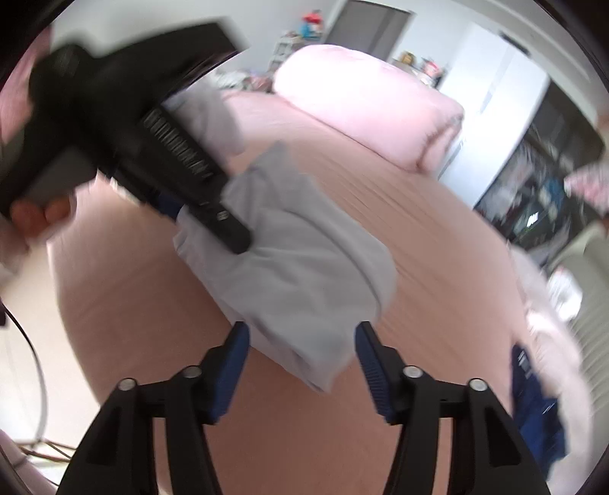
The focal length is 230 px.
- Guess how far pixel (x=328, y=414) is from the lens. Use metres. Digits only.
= 0.163
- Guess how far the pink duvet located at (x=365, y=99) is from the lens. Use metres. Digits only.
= 0.737
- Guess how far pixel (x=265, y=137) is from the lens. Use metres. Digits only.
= 0.509
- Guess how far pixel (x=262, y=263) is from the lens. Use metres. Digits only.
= 0.147
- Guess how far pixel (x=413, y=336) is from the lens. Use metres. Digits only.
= 0.258
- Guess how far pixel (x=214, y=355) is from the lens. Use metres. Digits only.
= 0.084
